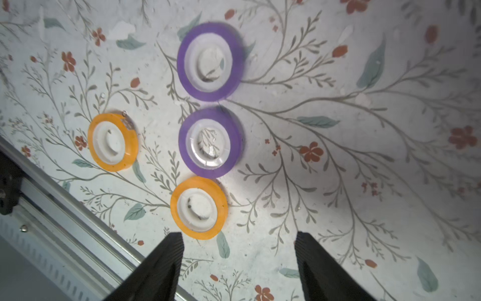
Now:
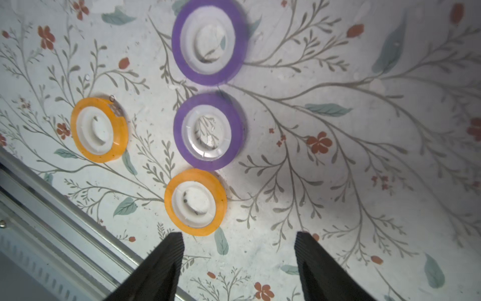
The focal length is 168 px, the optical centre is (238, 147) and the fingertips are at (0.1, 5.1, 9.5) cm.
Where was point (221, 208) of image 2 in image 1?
[222, 214]
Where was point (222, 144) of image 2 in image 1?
[222, 154]
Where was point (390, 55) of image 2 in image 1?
[373, 72]
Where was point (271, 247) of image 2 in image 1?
[269, 251]
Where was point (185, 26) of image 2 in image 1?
[189, 50]
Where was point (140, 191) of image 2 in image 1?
[149, 197]
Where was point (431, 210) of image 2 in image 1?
[420, 215]
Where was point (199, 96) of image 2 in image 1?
[201, 111]
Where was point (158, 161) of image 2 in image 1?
[165, 170]
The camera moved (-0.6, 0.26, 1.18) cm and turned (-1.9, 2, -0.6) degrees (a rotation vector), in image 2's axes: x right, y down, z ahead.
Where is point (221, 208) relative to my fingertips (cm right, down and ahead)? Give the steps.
Same point in image 1: (222, 214)
Lens distortion: small
Corrected for the turn = (222, 214) rotated by (1.9, -2, 0.6) degrees = (216, 208)
Disparity in x = 216 − 221 = -5 px, too small to triangulate
Depth by eye ≈ 13.9 cm
Right of the camera ≈ -1.4 cm
Down from the camera ≈ 4.7 cm
Offset = (right, down, depth) − fingertips = (-1.4, 4.7, 13.9) − (0.1, 5.1, 9.5) = (-1.5, -0.4, 4.4) cm
Between the fingers? no
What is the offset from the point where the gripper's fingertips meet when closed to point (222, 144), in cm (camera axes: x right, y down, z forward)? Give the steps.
Same point in image 1: (222, 154)
Lens distortion: small
Corrected for the turn = (222, 154) rotated by (1.9, -2, 0.6) degrees = (216, 148)
Disparity in x = 216 − 222 = -6 px, too small to triangulate
Depth by eye ≈ 13.2 cm
Right of the camera = (x − centre x) × depth / focal length = (222 − 238) × 13.2 / 168 = -1.3 cm
Down from the camera = (y − centre y) × depth / focal length = (144 − 147) × 13.2 / 168 = -0.2 cm
Offset = (right, down, depth) − fingertips = (-1.3, -0.2, 13.2) − (0.1, 5.1, 9.5) = (-1.4, -5.3, 3.7) cm
Between the fingers? no
